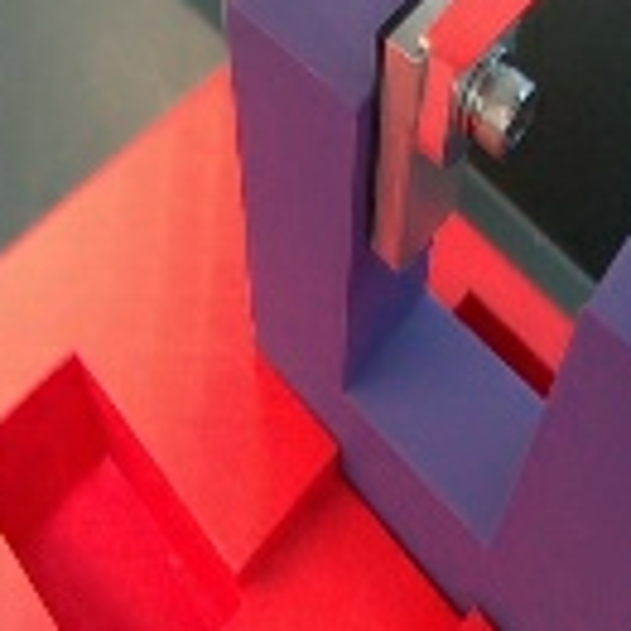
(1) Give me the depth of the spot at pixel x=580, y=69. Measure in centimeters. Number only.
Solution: 25.3
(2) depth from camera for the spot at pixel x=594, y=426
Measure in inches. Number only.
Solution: 4.5
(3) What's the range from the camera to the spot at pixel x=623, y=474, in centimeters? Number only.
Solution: 11.6
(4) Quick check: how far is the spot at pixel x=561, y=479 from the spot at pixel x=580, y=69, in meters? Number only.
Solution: 0.157
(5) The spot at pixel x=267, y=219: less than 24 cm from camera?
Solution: Yep
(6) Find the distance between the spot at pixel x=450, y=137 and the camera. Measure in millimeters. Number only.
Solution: 118
